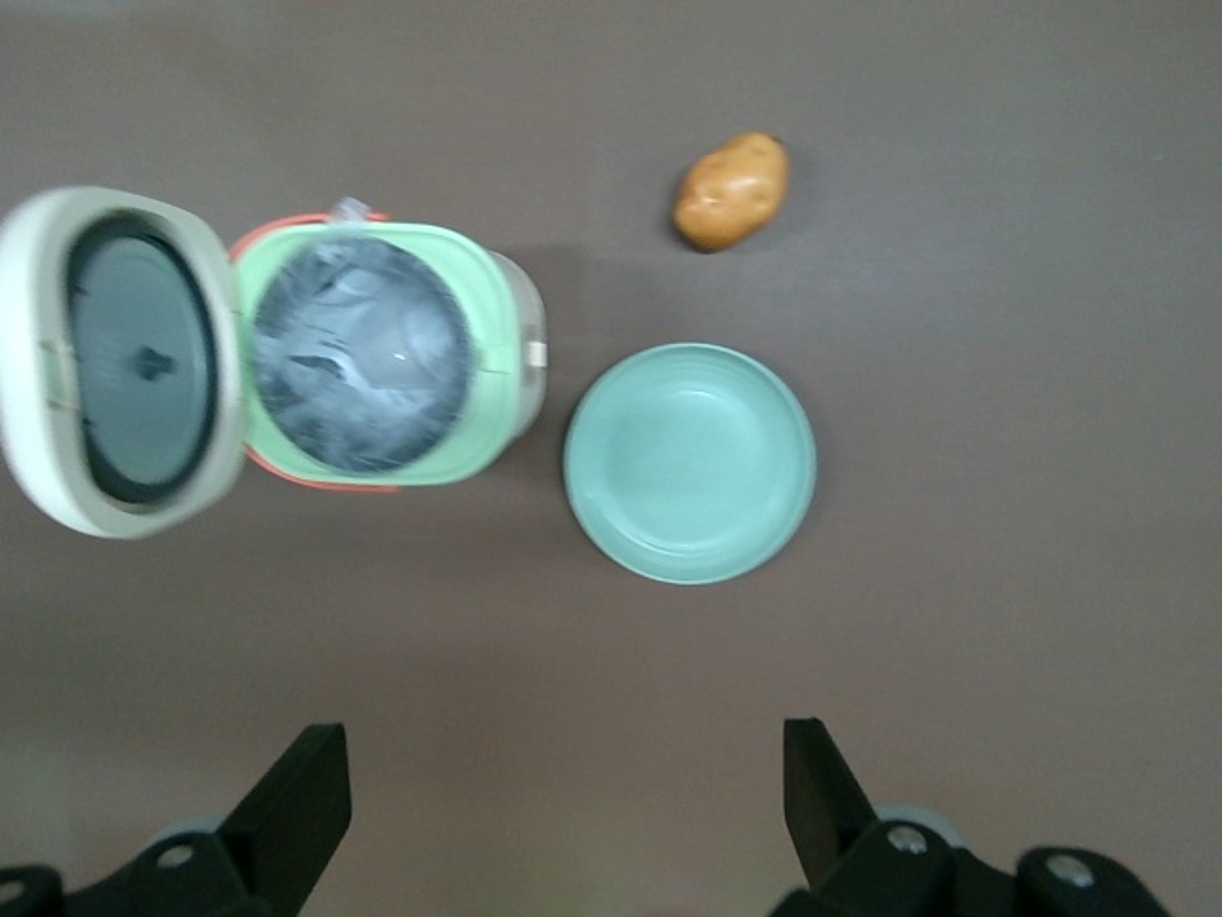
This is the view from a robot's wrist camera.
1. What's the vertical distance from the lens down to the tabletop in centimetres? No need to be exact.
61 centimeters
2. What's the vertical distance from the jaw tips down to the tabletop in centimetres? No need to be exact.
47 centimeters
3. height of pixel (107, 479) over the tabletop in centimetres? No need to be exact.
28 centimeters
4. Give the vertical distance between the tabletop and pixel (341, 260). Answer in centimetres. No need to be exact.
19 centimeters
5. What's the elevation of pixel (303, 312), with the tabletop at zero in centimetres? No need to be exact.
19 centimeters
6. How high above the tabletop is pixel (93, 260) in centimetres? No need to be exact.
27 centimeters
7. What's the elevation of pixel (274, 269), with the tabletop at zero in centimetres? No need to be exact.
19 centimeters
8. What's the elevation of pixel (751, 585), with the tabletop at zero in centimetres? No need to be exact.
0 centimeters
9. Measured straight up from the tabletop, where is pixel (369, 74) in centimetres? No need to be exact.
0 centimeters
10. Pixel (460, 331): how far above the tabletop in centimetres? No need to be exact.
18 centimeters
